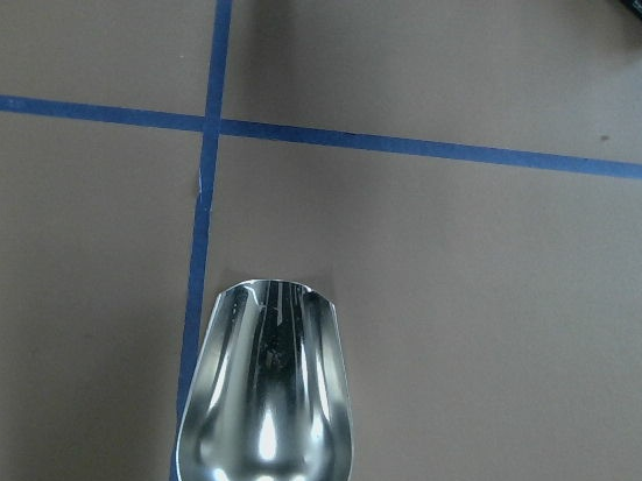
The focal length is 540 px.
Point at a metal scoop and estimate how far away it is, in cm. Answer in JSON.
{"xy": [265, 448], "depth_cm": 30.9}
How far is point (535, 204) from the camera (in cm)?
35.2
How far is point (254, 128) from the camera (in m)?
0.341
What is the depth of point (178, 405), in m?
0.333
